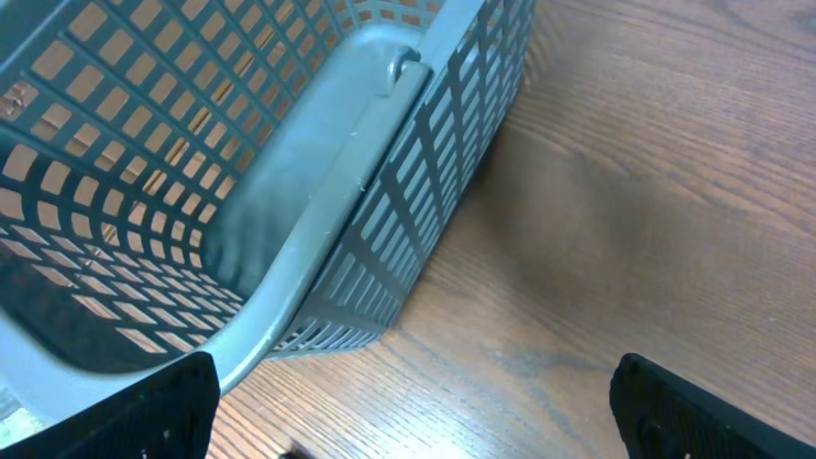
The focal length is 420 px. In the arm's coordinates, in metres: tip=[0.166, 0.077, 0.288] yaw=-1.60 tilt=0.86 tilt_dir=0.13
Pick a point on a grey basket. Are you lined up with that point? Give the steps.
Grey basket: pixel (245, 138)
Spot straight below the gripper: (470, 395)
Offset right in the picture ≈ -0.224 m
Offset up in the picture ≈ 0.254 m
Picture right, in the arm's axes = (cos(yaw), sin(yaw)) = (cos(-1.60), sin(-1.60)) = (-0.029, -1.000)
Picture up, in the arm's axes = (-sin(yaw), cos(yaw)) = (1.000, -0.029)
Move = offset right × picture right + offset up × picture up = -0.224 × (-0.029, -1.000) + 0.254 × (1.000, -0.029) = (0.260, 0.217) m
Goal = tip + move = (0.166, 0.077) + (0.260, 0.217) = (0.426, 0.294) m
Length of the move = √(0.260² + 0.217²) = 0.339 m
Lined up (within 0.02 m)? 0.339 ≥ 0.02, so no
